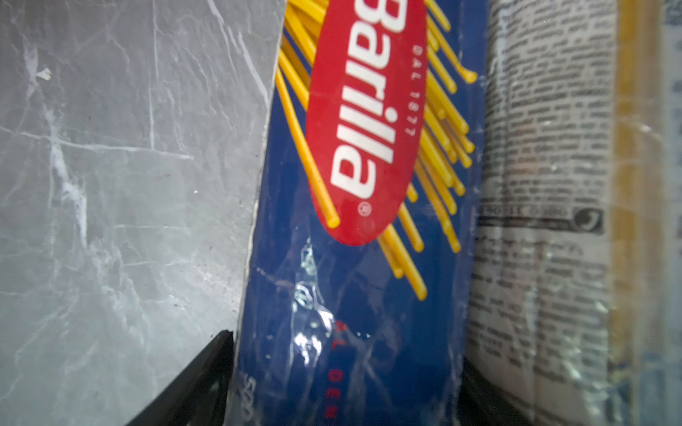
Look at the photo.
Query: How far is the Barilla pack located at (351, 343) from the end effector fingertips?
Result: It measures 0.042 m.
